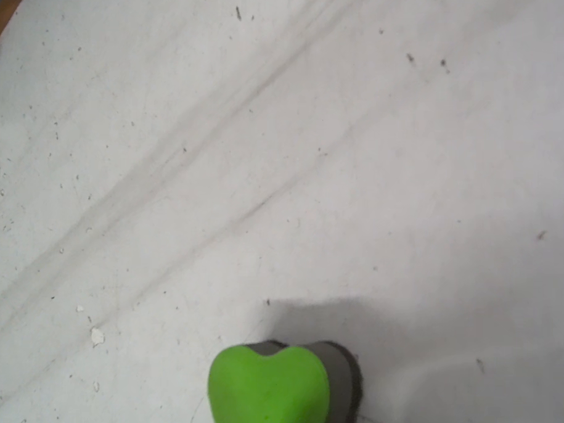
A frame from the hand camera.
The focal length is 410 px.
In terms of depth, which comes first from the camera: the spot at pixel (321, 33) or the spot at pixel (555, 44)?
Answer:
the spot at pixel (555, 44)
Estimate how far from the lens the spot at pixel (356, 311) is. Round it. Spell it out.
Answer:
eleven centimetres
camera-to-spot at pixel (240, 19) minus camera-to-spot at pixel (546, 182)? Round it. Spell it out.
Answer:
six centimetres
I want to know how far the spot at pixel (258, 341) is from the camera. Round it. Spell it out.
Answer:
thirteen centimetres
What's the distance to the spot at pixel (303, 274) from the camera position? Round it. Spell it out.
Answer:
twelve centimetres
